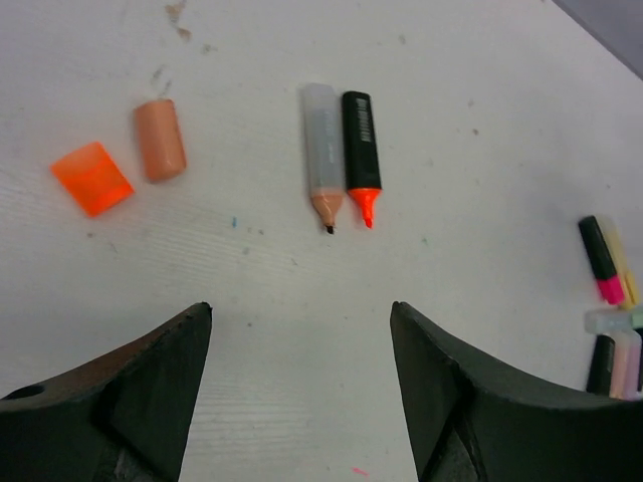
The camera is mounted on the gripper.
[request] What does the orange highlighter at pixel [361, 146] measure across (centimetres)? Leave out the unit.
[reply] 2.5
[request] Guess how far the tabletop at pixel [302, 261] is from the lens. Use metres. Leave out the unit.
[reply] 0.264
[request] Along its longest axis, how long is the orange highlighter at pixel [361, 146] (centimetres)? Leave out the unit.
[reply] 9.8
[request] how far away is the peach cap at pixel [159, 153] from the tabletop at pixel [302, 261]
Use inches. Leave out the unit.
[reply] 4.3
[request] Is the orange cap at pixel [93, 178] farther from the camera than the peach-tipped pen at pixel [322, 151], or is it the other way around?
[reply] peach-tipped pen
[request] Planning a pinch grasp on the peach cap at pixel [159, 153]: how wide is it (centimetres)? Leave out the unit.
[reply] 2.3
